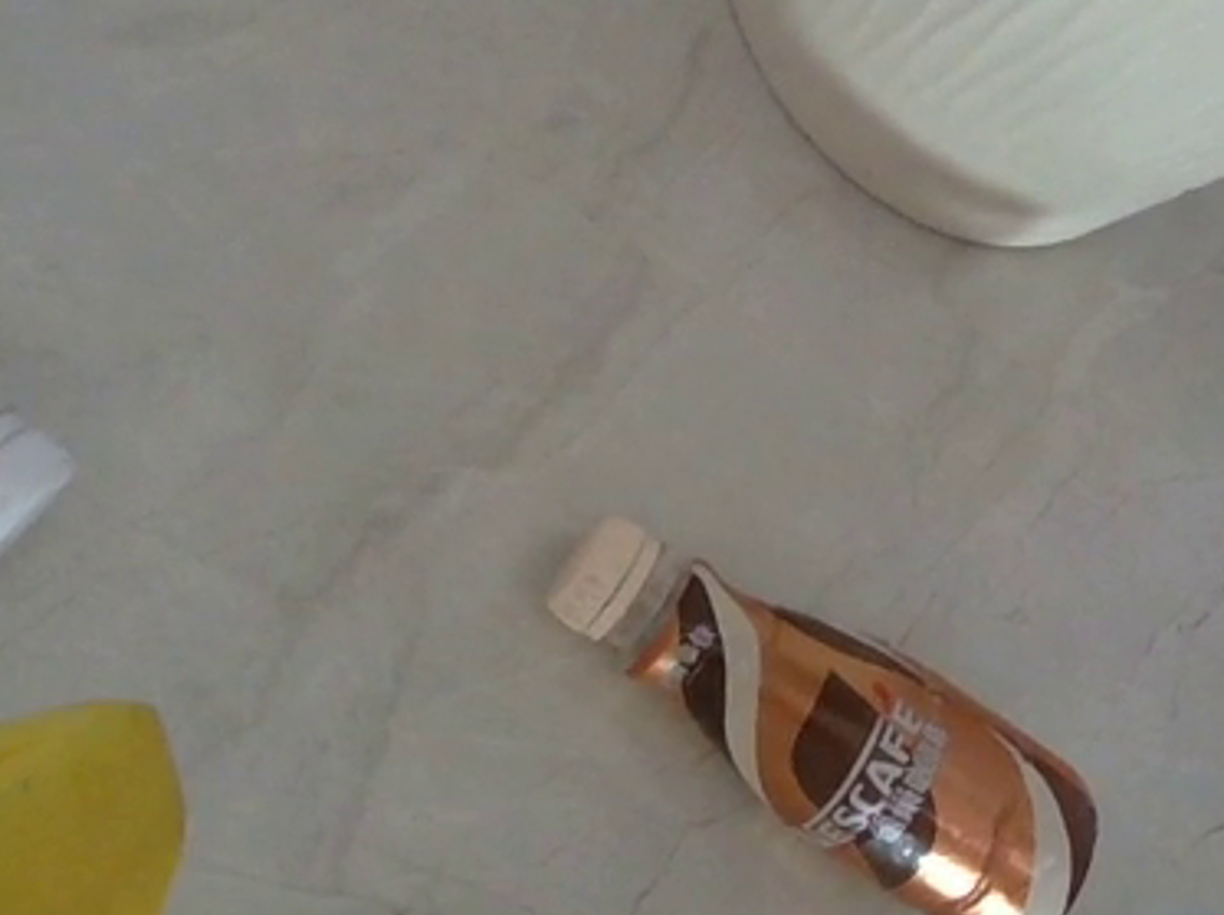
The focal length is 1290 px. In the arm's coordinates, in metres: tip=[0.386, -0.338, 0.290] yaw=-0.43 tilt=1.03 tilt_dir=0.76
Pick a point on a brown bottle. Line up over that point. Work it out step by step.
Brown bottle: pixel (848, 755)
Spot straight below the gripper: (185, 884)
Gap right in the picture ≈ 0.149 m
Gap up in the picture ≈ 0.031 m
Picture right, in the arm's axes = (cos(yaw), sin(yaw)) = (cos(-0.43), sin(-0.43)) = (0.909, -0.417)
Picture up, in the arm's axes = (-sin(yaw), cos(yaw)) = (0.417, 0.909)
Move = gap right × picture right + gap up × picture up = 0.149 × (0.909, -0.417) + 0.031 × (0.417, 0.909) = (0.148, -0.034) m
Target = tip + move = (0.386, -0.338) + (0.148, -0.034) = (0.534, -0.372) m
Length of the move = √(0.148² + (-0.034)²) = 0.152 m
Already lined up (within 0.02 m)? 0.152 ≥ 0.02, so no
